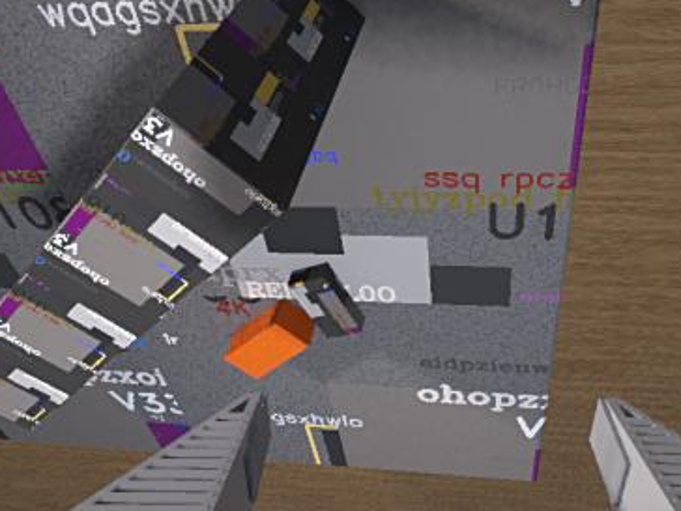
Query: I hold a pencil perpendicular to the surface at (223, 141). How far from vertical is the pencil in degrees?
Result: 90
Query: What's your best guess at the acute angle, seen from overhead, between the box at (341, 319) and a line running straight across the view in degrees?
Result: 62
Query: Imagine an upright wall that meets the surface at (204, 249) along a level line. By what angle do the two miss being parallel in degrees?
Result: 90
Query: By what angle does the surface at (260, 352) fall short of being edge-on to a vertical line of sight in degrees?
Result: 90
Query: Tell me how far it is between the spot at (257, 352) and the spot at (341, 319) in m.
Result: 0.072
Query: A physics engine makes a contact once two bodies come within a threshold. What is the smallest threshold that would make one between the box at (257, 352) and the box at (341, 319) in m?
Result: 0.008
